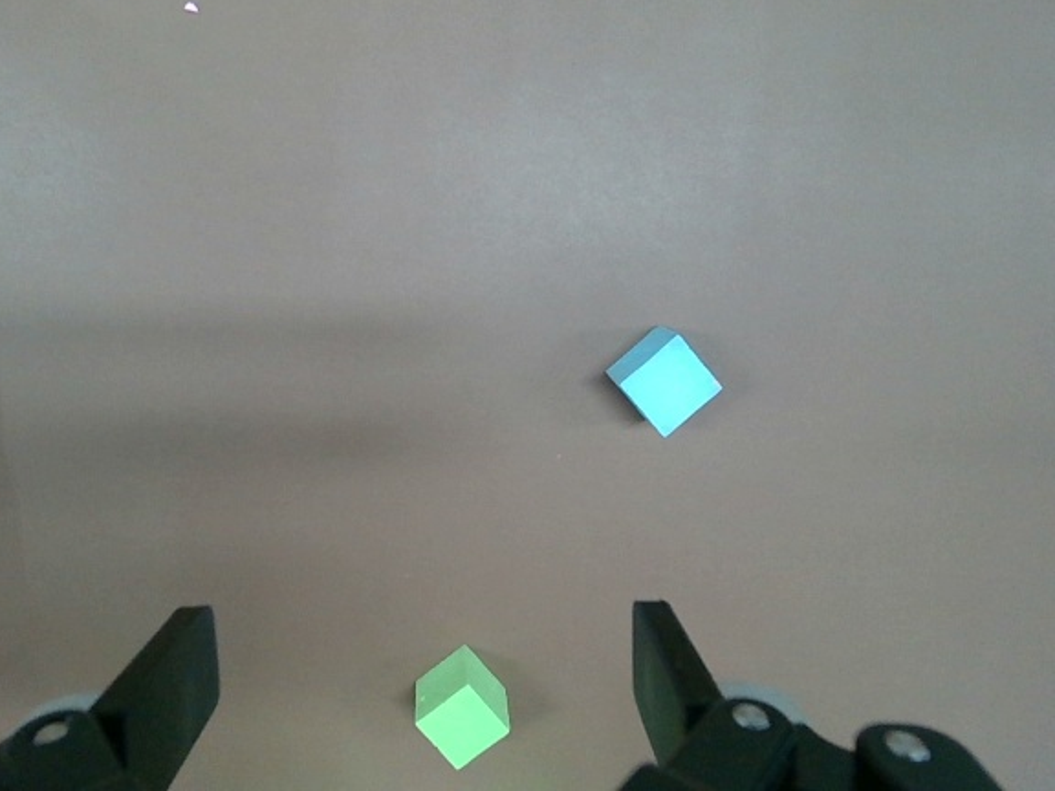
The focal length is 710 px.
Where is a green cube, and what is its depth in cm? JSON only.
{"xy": [460, 705], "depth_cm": 60.0}
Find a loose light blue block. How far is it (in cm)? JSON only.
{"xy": [667, 379], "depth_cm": 55.5}
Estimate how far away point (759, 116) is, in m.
0.581
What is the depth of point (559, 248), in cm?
59.6
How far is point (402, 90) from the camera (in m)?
0.572
